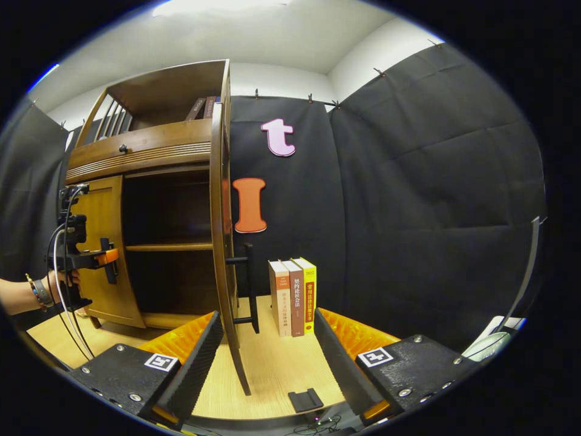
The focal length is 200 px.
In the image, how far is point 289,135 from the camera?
1.187 metres

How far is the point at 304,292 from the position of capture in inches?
23.47

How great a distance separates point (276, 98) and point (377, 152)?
34.02 inches

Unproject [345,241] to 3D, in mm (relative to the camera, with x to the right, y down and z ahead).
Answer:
(359, 167, 1207)

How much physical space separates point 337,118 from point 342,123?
0.285 ft

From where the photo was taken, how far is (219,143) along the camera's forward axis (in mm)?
196

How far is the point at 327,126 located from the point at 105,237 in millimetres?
1448

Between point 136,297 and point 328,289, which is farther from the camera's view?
point 328,289

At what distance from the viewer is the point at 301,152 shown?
1185mm

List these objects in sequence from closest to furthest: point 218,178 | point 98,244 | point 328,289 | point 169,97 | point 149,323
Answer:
1. point 218,178
2. point 98,244
3. point 149,323
4. point 169,97
5. point 328,289

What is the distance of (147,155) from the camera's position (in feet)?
1.396

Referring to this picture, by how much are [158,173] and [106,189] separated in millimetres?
194

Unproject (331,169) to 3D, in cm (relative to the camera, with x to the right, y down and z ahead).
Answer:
(27.6, -35.8, 121.4)

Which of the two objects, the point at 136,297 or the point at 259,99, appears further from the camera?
the point at 259,99

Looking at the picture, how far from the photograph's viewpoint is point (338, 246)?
1.181 m

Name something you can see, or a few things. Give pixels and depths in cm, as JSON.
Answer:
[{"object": "light wood table", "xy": [275, 363], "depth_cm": 41.4}]

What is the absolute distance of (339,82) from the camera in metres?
1.720

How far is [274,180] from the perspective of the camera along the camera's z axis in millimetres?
1129
